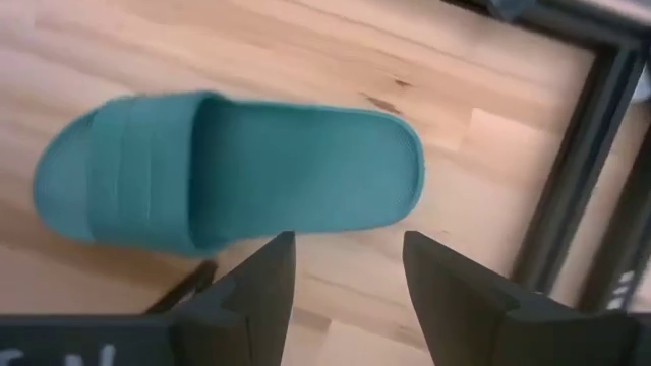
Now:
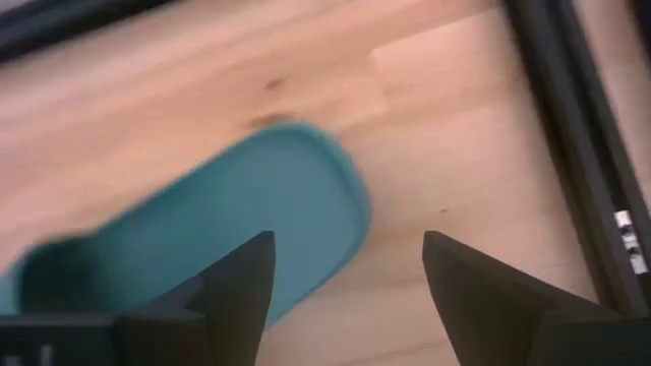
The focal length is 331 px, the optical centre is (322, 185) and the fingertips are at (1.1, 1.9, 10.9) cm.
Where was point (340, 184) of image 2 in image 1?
[408, 178]
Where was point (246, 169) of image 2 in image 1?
[356, 129]
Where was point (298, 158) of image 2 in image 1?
[392, 145]
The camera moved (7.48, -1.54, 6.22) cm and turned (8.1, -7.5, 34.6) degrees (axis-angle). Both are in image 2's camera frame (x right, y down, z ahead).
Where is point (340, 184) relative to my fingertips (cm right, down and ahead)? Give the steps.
Match in image 1: (408, 178)
Lens distortion: small
Without the rotation = (408, 178) rotated by (-8.1, 7.5, -34.6) degrees = (447, 160)
Disparity in x = 447 - 340 = 107 px
Pixels from centre = 447 - 322 = 125 px
Depth = (focal length * move right - pixels from centre * move ahead) / disparity = (331 * 7.48 - 125 * 6.22) / 107 = (2475.88 - 777.5) / 107 = 1698.38 / 107 = 15.9 cm
Right of the camera = (x - centre x) * depth / focal length = (340 - 322) * 15.9 / 331 = 0.9 cm
Down from the camera = (y - centre y) * depth / focal length = (184 - 185) * 15.9 / 331 = 0.0 cm
Offset = (right, down, depth) - fingertips = (0.9, 0.0, 15.9) - (1.1, 1.9, 10.9) = (-0.2, -1.9, 5.0) cm
Between the fingers? no
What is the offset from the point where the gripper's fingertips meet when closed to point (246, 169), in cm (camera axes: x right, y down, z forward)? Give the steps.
Match in image 1: (356, 129)
Lens distortion: small
Without the rotation = (356, 129) rotated by (-8.1, 7.5, -34.6) degrees = (373, 151)
Disparity in x = 373 - 246 = 127 px
Pixels from centre = 373 - 322 = 51 px
Depth = (focal length * move right - pixels from centre * move ahead) / disparity = (331 * 7.48 - 51 * 6.22) / 127 = (2475.88 - 317.22) / 127 = 2158.66 / 127 = 17.0 cm
Right of the camera = (x - centre x) * depth / focal length = (246 - 322) * 17.0 / 331 = -3.9 cm
Down from the camera = (y - centre y) * depth / focal length = (169 - 185) * 17.0 / 331 = -0.8 cm
Offset = (right, down, depth) - fingertips = (-3.9, -0.8, 17.0) - (1.1, 1.9, 10.9) = (-5.0, -2.7, 6.1) cm
Between the fingers? no
